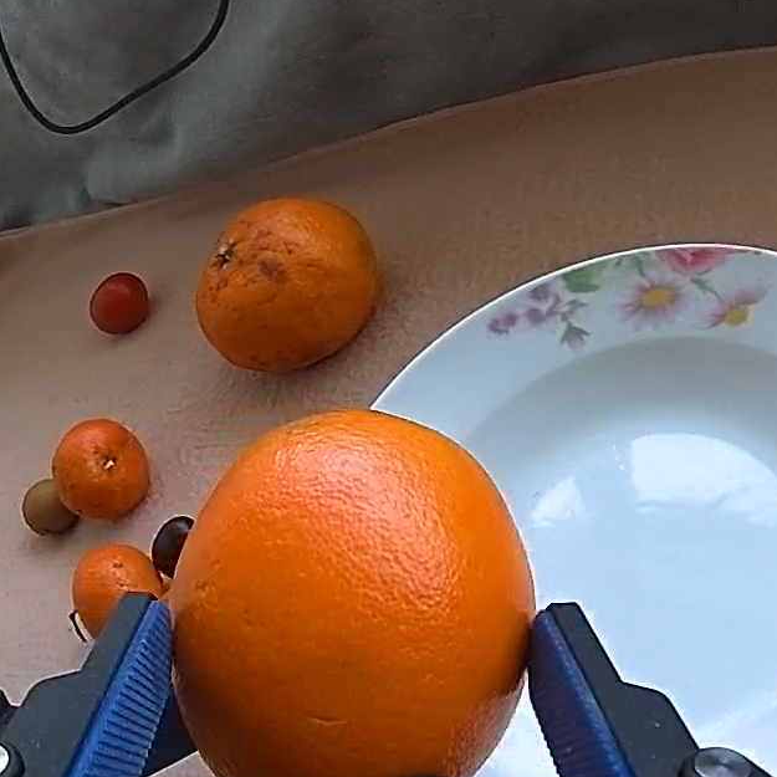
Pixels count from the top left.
toward the plate @ (734, 456), the camera-relative depth direction for the cherry tomato @ (119, 305): closer
Horizontally in the image, the large orange @ (285, 294) is, relative to the plate @ (734, 456), to the left.
Toward the plate @ (734, 456), the cherry tomato @ (119, 305) must move in the image in this vertical direction: down.
